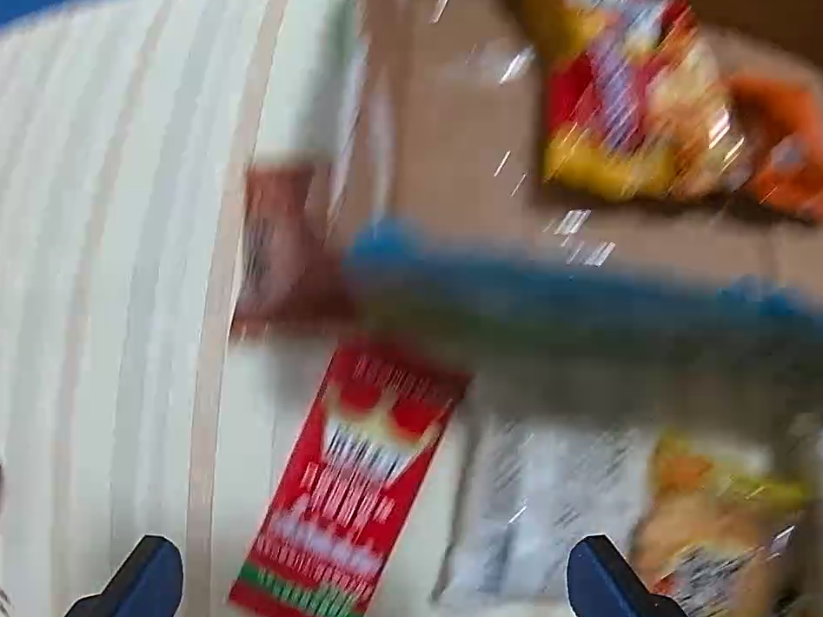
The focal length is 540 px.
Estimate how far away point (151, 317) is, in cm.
24.4
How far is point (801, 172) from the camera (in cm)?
18.2
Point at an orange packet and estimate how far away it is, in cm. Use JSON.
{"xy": [795, 149], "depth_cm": 18.1}
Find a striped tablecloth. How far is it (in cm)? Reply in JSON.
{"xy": [22, 236], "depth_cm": 25.9}
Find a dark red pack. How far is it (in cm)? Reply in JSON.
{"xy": [282, 254], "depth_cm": 24.1}
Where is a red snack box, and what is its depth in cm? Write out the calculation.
Pixel: (352, 497)
Edges: (286, 467), (406, 519)
Apparent size = sqrt((406 - 286)^2 + (519 - 467)^2) = 131 px
Real size ≈ 5.6 cm
Distance from the camera = focal length * real size / apparent size = 540 * 5.6 / 131 = 23.1 cm
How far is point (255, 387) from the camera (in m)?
0.234
